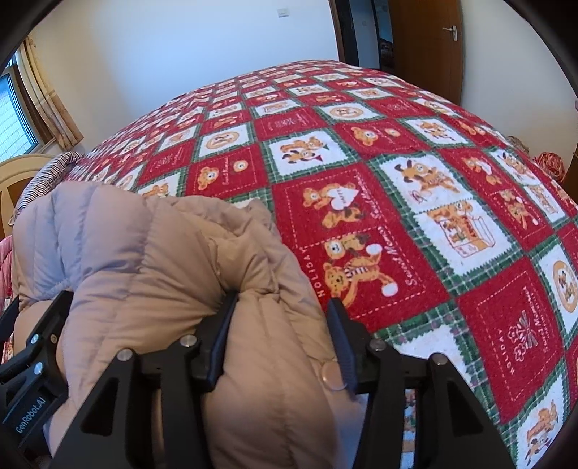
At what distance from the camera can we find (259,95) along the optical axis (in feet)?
1.453

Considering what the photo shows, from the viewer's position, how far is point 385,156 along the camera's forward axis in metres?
0.200

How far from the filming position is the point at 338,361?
83 mm

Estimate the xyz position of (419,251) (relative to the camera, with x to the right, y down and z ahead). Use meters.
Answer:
(0.096, 0.004, 0.133)

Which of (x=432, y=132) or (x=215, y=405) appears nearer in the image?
(x=215, y=405)

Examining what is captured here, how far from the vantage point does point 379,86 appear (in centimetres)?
36.3

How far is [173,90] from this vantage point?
1.314 metres

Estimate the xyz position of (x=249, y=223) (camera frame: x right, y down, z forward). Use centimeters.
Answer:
(-1.8, -1.2, 12.0)

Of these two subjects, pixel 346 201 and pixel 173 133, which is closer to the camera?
pixel 346 201

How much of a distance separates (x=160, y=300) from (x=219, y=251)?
0.119 feet

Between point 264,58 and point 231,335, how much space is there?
2012mm

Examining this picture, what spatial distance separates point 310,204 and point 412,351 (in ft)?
0.437

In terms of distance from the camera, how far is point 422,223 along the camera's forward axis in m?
0.145

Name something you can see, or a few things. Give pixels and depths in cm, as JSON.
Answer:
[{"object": "round snap button", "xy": [334, 375], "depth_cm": 7.7}, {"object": "red bear-print bedspread", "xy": [415, 202], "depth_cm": 15.8}]

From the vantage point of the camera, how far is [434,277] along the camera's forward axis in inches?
4.67

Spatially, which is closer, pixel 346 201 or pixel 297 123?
pixel 346 201

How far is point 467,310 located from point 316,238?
11.9cm

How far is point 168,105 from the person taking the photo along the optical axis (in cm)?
78.2
